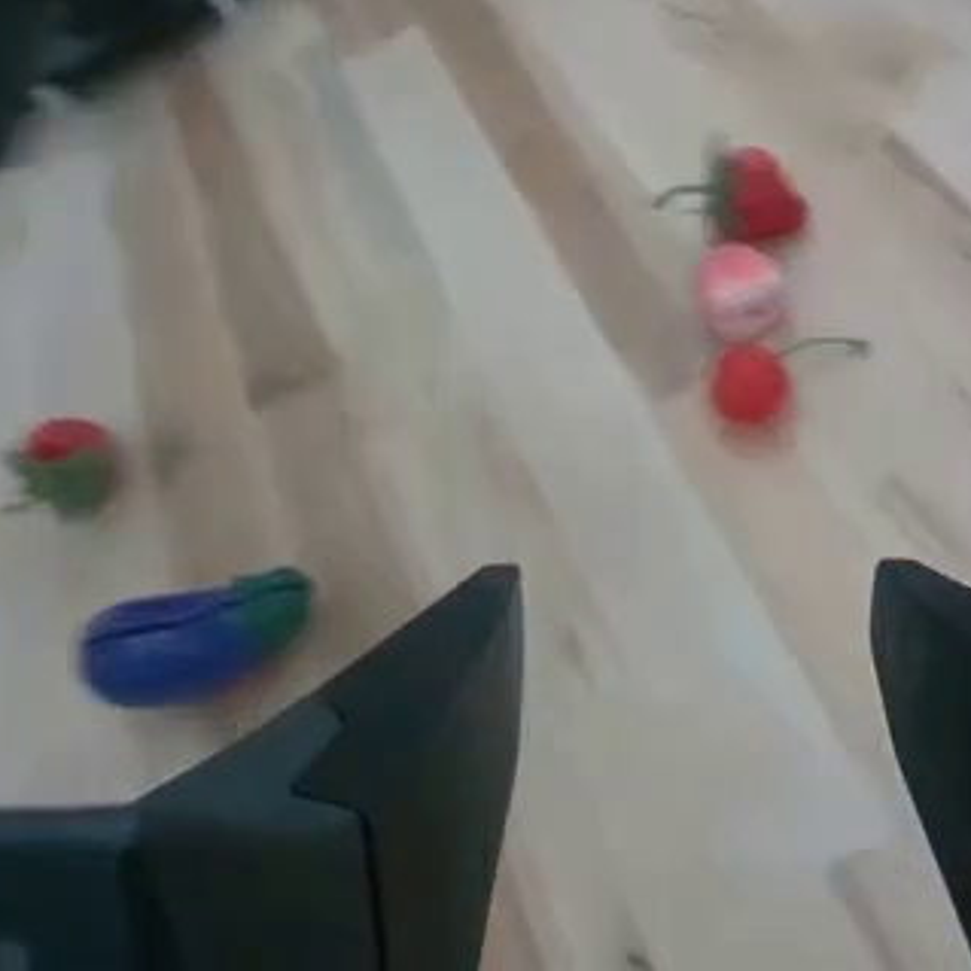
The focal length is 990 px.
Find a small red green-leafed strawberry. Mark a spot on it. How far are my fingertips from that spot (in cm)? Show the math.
Where the fingertips would meet: at (704, 597), depth ≈ 10.9 cm
Small red green-leafed strawberry: at (65, 464), depth ≈ 35.4 cm
Forward = object depth - fingertip depth = 35.4 - 10.9 = 24.5 cm
Right of the fingertips ≈ -20.6 cm
Down from the fingertips ≈ -0.6 cm
Distance = √(forward² + right² + down²) = √(24.5² + (-20.6)² + (-0.6)²) = 32.0 cm
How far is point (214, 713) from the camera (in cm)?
31.5
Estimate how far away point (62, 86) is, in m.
0.52
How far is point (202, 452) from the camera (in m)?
0.38
